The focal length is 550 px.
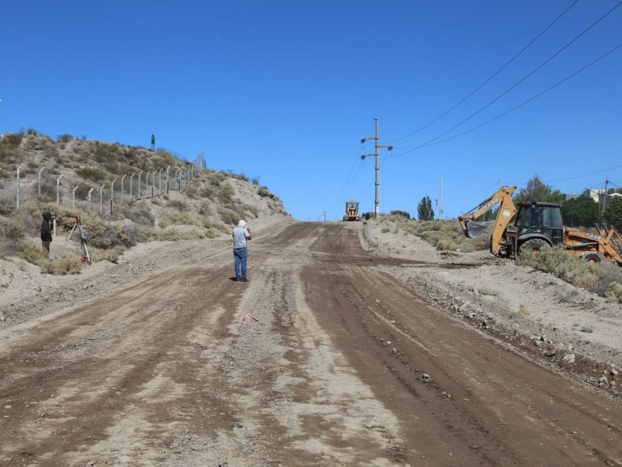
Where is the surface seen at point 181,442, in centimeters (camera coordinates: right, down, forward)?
(-118, 190, 505)

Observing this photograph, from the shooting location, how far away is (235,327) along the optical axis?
10411mm

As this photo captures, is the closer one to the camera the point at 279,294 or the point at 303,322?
the point at 303,322

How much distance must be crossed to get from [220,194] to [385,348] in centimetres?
4988

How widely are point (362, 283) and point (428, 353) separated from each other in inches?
344

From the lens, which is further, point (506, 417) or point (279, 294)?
point (279, 294)

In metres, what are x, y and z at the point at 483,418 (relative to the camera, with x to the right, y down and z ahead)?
(1.89, 2.03, 5.98)

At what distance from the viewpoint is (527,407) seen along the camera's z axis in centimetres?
641

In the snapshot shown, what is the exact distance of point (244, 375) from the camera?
7.33 meters

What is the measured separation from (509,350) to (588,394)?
7.78 ft

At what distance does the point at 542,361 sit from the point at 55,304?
1041 centimetres

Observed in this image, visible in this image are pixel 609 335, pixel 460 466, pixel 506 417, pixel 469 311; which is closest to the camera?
pixel 460 466

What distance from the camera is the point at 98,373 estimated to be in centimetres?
725

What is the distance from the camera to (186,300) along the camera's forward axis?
13307 millimetres

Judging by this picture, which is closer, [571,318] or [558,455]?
[558,455]

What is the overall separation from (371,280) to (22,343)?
37.9 ft

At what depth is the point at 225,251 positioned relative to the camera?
1039 inches

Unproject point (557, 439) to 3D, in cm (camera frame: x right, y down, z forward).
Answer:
(246, 205, 542)

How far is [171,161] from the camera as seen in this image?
62.6 meters

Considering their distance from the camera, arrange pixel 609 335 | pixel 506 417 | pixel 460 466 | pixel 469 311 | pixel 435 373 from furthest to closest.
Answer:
pixel 469 311 → pixel 609 335 → pixel 435 373 → pixel 506 417 → pixel 460 466

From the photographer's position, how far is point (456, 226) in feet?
154

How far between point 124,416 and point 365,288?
11374 mm

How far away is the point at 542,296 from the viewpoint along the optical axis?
52.3 ft
